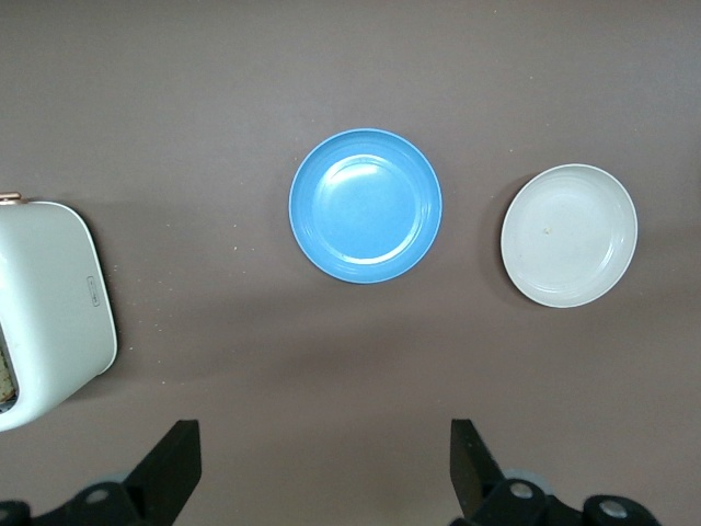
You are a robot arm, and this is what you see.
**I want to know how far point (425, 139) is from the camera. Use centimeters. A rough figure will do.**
~56 cm

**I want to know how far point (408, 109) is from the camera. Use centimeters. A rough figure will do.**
~56 cm

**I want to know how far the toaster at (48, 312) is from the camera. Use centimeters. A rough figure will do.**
~43 cm

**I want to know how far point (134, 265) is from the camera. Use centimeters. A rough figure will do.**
~56 cm

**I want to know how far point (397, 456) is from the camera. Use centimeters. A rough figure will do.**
~63 cm

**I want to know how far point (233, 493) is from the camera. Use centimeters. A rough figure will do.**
~62 cm

